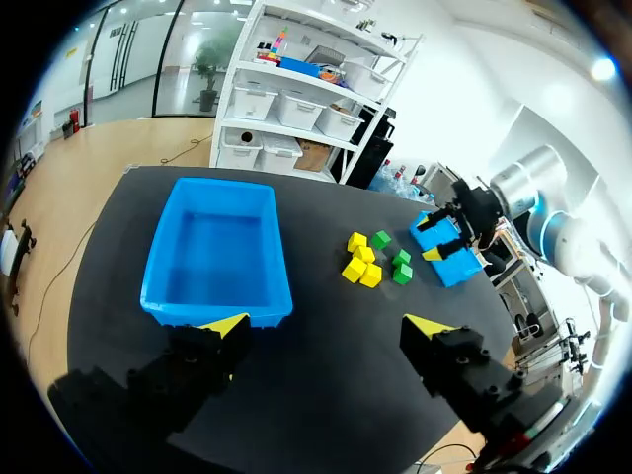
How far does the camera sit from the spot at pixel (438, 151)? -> roughly 2291 millimetres
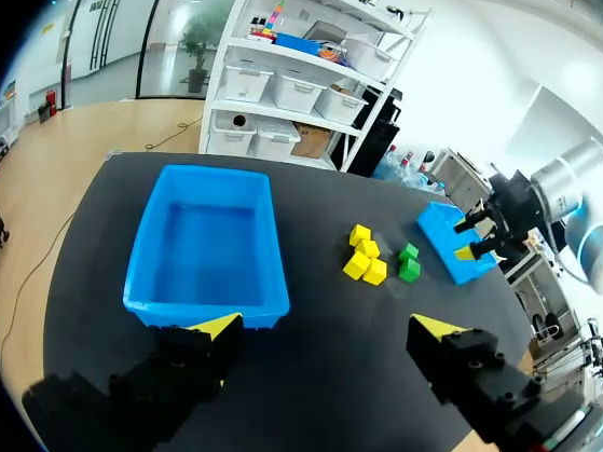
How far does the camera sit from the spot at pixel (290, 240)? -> roughly 373 millimetres
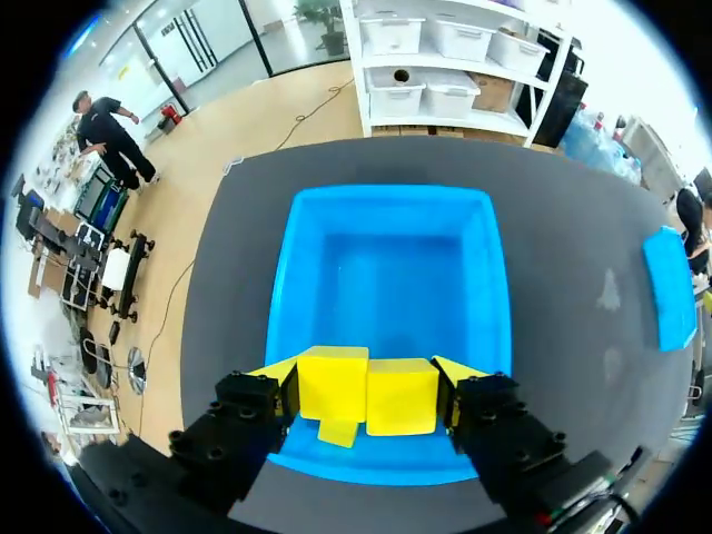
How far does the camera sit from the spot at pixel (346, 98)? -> roughly 1488 millimetres
